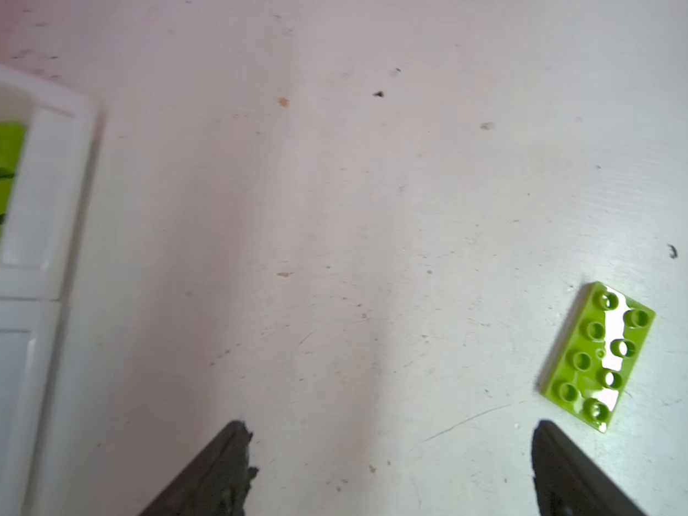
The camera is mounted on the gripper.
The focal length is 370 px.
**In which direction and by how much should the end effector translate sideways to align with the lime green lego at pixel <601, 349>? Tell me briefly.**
Approximately 10.9 cm to the right.

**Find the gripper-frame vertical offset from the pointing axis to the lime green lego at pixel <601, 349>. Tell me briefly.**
Move 4.5 cm down.

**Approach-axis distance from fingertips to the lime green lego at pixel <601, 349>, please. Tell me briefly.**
About 8.0 cm, forward only.

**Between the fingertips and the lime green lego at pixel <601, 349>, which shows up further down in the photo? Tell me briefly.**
The fingertips are further down in the photo.

